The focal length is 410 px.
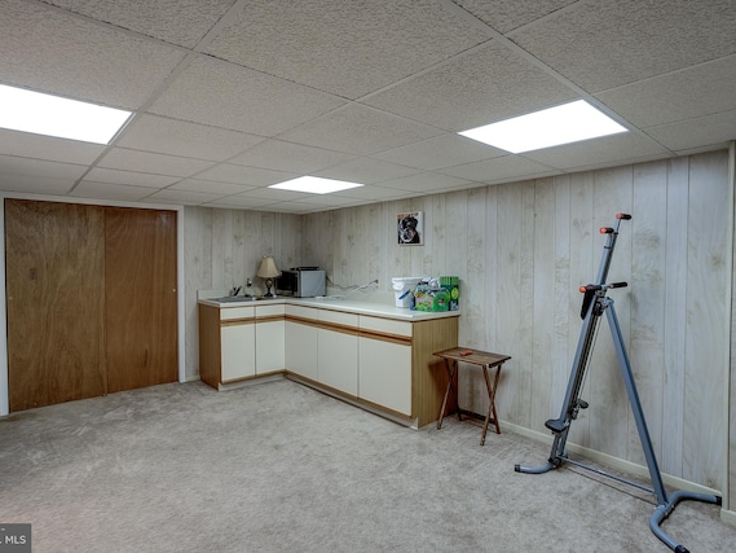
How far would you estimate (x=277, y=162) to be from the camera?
8.99ft

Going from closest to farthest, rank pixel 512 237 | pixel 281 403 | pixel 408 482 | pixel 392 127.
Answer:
pixel 392 127, pixel 408 482, pixel 512 237, pixel 281 403

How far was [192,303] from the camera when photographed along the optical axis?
4.97 meters

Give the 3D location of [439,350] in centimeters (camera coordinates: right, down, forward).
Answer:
(65, 67, 379)

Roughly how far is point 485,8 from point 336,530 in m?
2.41

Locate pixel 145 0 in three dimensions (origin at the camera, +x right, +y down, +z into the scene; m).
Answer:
(-0.56, -0.70, 1.03)

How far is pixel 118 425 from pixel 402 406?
253 cm

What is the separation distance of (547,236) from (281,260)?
3580 mm

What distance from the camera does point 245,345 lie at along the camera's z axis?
4.70m

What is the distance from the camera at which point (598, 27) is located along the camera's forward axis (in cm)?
119

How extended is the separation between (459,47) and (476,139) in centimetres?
104

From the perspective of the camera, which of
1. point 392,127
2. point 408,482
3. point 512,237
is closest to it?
point 392,127

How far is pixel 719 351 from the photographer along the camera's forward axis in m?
2.57

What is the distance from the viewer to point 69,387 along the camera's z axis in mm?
4199

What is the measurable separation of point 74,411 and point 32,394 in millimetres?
489

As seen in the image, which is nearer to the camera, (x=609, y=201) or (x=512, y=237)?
(x=609, y=201)

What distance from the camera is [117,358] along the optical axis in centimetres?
449

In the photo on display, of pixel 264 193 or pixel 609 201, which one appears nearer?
pixel 609 201

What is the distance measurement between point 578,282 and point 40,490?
395cm

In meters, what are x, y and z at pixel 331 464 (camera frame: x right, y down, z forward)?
(-0.26, 1.35, 2.96)

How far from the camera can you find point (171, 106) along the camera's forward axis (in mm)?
1738

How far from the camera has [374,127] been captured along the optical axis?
2.05 metres

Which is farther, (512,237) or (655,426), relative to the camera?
(512,237)
